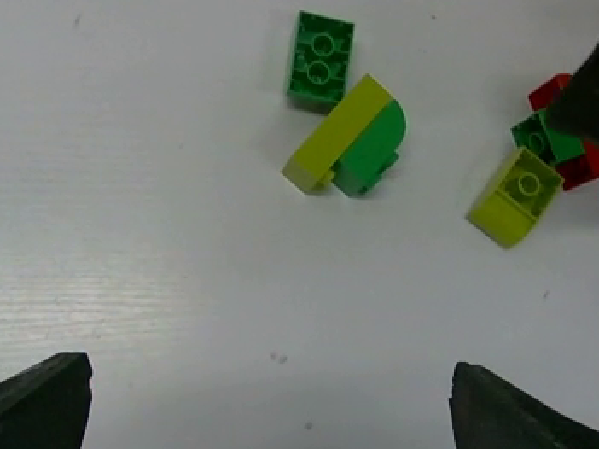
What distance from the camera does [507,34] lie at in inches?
16.68

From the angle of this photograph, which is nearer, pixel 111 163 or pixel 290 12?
pixel 111 163

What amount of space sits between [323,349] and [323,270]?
0.04m

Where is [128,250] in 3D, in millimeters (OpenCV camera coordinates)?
(-90, 14, 354)

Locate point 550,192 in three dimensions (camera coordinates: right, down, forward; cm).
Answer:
(14.3, -1.8, 38.7)

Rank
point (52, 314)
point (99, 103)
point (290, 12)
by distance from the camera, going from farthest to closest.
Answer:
1. point (290, 12)
2. point (99, 103)
3. point (52, 314)

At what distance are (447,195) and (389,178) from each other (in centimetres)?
3.6

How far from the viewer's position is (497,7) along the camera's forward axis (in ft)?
1.40

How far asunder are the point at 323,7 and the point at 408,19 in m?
0.05

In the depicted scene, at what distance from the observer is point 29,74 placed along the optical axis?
0.36 metres

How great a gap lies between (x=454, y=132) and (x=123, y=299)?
0.21 meters

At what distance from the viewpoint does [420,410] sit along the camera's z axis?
0.37 m

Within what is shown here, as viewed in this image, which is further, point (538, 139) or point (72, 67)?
point (538, 139)

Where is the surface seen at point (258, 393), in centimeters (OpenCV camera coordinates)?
(-2.2, 9.1, 35.3)

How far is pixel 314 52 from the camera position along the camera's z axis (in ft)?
1.22

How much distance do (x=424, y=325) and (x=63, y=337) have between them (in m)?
0.20

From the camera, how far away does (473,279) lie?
0.39 metres

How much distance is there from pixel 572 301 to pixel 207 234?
0.722 feet

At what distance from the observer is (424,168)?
1.300 feet

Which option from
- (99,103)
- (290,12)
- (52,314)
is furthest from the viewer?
(290,12)

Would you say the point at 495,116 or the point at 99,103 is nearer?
the point at 99,103

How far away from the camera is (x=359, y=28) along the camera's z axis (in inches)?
15.94

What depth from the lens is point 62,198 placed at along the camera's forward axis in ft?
1.16
